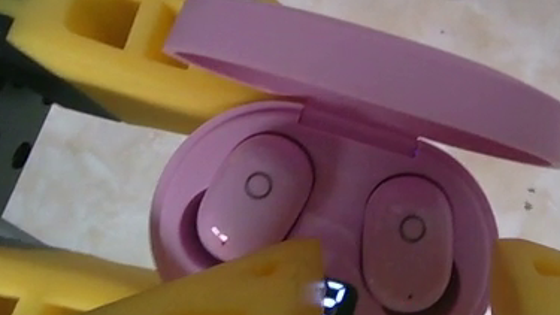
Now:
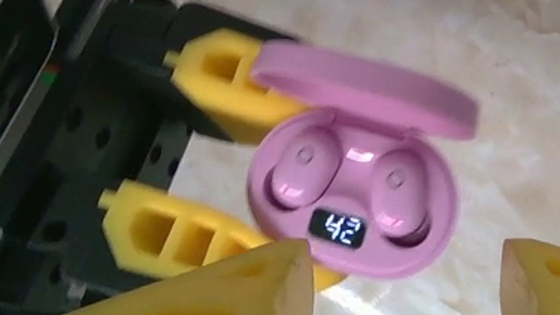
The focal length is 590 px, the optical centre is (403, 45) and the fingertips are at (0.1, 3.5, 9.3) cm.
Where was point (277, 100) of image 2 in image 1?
[202, 80]
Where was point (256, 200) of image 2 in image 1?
[167, 249]
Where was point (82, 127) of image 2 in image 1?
out of view
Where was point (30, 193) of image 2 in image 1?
out of view
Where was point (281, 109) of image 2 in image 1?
[211, 96]
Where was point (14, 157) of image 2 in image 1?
out of view
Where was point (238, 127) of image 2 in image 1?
[133, 109]
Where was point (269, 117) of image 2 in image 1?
[189, 105]
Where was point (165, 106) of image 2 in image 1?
[1, 69]
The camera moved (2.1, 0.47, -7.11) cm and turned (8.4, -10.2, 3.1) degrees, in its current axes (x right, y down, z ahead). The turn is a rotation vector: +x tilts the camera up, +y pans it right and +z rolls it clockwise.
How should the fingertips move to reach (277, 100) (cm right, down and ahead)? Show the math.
In image 1: (202, 80)
Lens distortion: small
Corrected for the turn = (202, 80) rotated by (-8.4, 10.2, -3.1) degrees = (315, 173)
Parallax in y = 173 − 100 = 73 px
Pixels from centre = 173 − 45 = 128 px
Depth = (focal length × move down − pixels from centre × move ahead) ÷ parallax = (590 × 0.47 − 128 × (-7.11)) ÷ 73 = (277.3 − (-910.08)) ÷ 73 = 1187.38 ÷ 73 = 16.3 cm
Right of the camera = (x − centre x) × depth ÷ focal length = (277 − 403) × 16.3 ÷ 590 = -3.5 cm
Down from the camera = (y − centre y) × depth ÷ focal length = (100 − 45) × 16.3 ÷ 590 = 1.5 cm
From the fingertips = (right, down, depth) − fingertips = (-3.5, 1.5, 16.3) − (0.1, 3.5, 9.3) = (-3.6, -2.0, 7.0) cm
Would the fingertips close on that exact spot? no
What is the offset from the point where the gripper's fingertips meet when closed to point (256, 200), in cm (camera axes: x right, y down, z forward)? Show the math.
In image 1: (167, 249)
Lens distortion: small
Corrected for the turn = (167, 249) rotated by (-8.4, 10.2, -3.1) degrees = (285, 348)
Parallax in y = 348 − 200 = 148 px
Pixels from centre = 348 − 45 = 303 px
Depth = (focal length × move down − pixels from centre × move ahead) ÷ parallax = (590 × 0.47 − 303 × (-7.11)) ÷ 148 = (277.3 − (-2154.33)) ÷ 148 = 2431.63 ÷ 148 = 16.4 cm
Right of the camera = (x − centre x) × depth ÷ focal length = (256 − 403) × 16.4 ÷ 590 = -4.1 cm
Down from the camera = (y − centre y) × depth ÷ focal length = (200 − 45) × 16.4 ÷ 590 = 4.3 cm
From the fingertips = (right, down, depth) − fingertips = (-4.1, 4.3, 16.4) − (0.1, 3.5, 9.3) = (-4.2, 0.8, 7.1) cm
Would the fingertips close on that exact spot? no
